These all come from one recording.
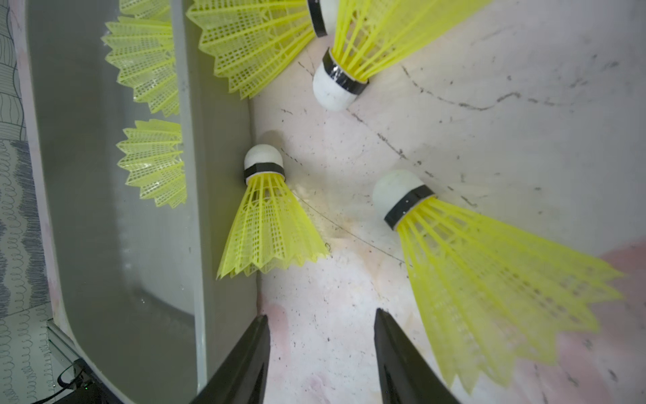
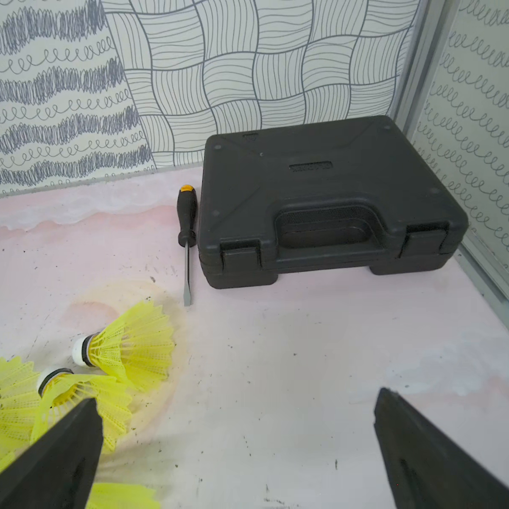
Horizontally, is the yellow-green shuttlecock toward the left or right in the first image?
left
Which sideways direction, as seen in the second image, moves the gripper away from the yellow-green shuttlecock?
right
